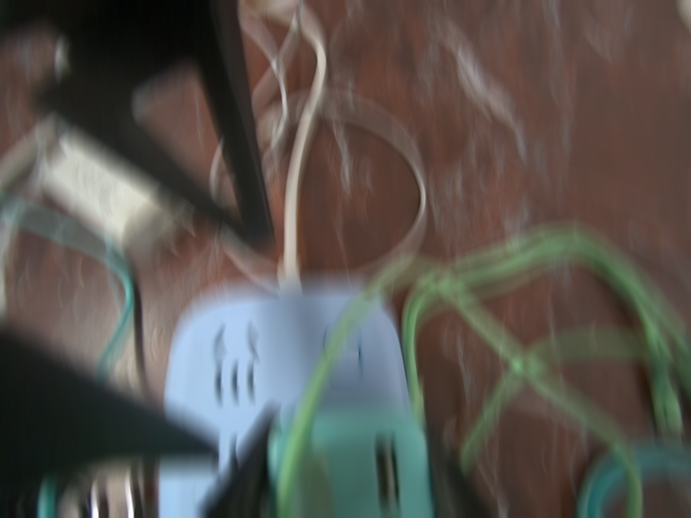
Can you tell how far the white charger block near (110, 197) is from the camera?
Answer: 14.3 centimetres
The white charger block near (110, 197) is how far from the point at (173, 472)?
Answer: 12.0 centimetres
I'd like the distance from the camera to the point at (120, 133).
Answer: 9.3 centimetres
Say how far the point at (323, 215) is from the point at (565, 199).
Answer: 15.4 centimetres
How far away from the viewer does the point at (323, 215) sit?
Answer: 17.4 centimetres
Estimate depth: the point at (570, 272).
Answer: 17.2 centimetres
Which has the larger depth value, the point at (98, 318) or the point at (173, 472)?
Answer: the point at (98, 318)
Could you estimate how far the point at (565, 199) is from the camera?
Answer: 18.6 centimetres
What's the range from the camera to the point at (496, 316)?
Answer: 16.2 centimetres
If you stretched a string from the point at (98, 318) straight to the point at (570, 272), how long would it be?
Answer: 26.2 centimetres
